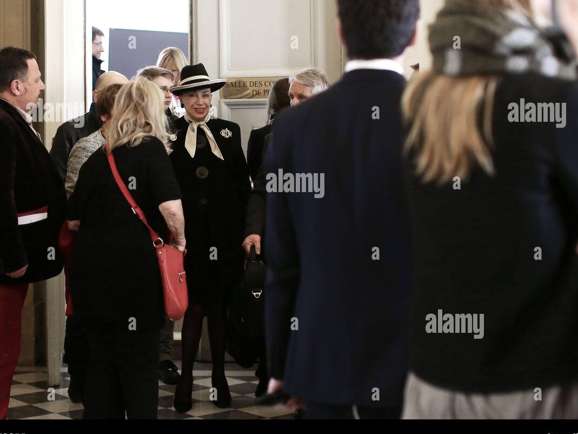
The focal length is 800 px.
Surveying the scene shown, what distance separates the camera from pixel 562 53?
1582 millimetres

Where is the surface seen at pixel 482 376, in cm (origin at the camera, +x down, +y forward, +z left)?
(31, 158, -38)

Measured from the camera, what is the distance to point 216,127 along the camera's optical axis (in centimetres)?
462

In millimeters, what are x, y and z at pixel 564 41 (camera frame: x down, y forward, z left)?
(-354, 1613, -556)

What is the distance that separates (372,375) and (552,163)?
0.67 meters

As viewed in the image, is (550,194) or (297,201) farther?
(297,201)

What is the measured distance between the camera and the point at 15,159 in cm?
358

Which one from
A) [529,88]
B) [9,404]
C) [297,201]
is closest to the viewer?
[529,88]

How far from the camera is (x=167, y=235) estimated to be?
11.2ft

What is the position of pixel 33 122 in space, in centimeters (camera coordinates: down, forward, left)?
(-63, 541, 172)

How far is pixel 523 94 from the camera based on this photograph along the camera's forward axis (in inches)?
59.6

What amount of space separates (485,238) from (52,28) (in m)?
4.14

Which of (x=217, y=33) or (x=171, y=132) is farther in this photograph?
(x=217, y=33)

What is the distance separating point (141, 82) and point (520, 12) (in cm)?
218

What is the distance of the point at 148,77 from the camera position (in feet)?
15.6

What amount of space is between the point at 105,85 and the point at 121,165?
1.31m

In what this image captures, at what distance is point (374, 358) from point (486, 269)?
41cm

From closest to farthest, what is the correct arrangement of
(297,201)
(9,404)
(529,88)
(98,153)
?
1. (529,88)
2. (297,201)
3. (98,153)
4. (9,404)

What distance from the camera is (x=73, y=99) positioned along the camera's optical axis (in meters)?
5.30

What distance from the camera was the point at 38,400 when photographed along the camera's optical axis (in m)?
4.71

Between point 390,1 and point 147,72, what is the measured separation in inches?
122

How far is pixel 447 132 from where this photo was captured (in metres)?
1.59
